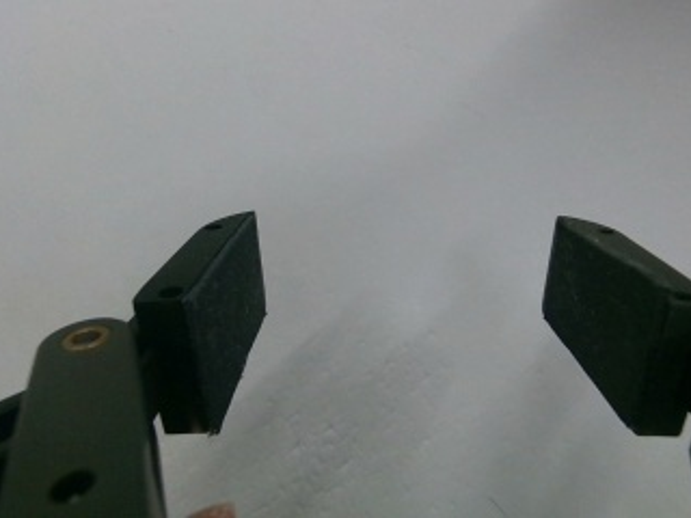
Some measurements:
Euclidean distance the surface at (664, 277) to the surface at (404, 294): 2.9 in
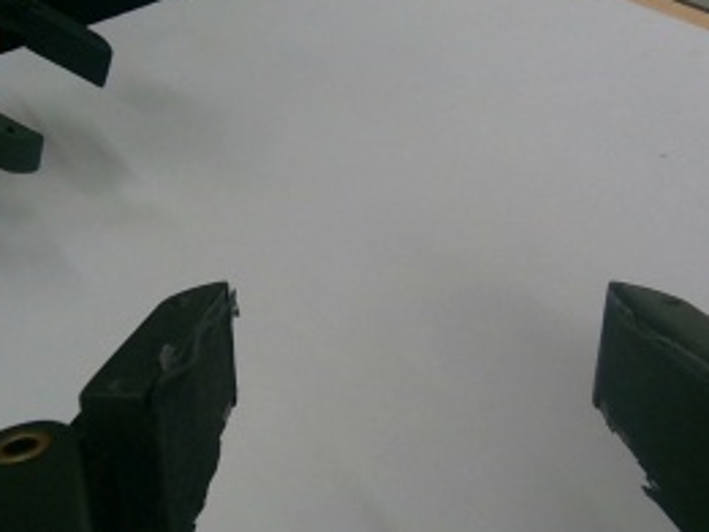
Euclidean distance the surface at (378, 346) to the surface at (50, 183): 7.9 in
